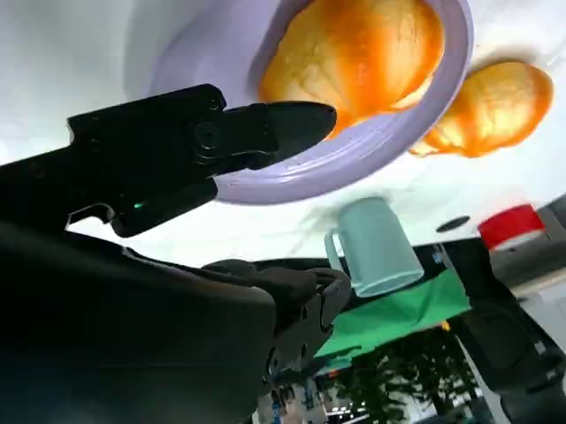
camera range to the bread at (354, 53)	15.8 cm
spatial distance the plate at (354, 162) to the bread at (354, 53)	14.0 cm
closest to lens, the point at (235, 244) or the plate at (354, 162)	the plate at (354, 162)
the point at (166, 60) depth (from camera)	18.0 cm
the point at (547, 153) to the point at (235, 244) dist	39.5 cm
